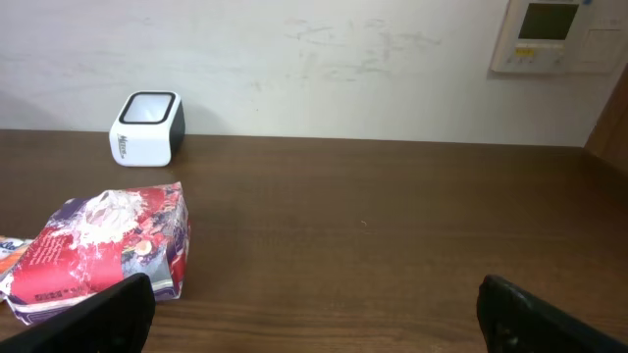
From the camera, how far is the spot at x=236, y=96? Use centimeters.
Approximately 59.5 cm.
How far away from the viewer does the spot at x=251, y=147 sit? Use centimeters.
Maybe 58.4 cm.
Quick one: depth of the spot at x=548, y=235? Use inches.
The spot at x=548, y=235 sits about 15.5 in away.
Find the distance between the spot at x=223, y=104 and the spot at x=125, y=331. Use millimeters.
560 mm
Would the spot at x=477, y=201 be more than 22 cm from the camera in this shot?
yes
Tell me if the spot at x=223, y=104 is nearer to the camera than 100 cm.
yes
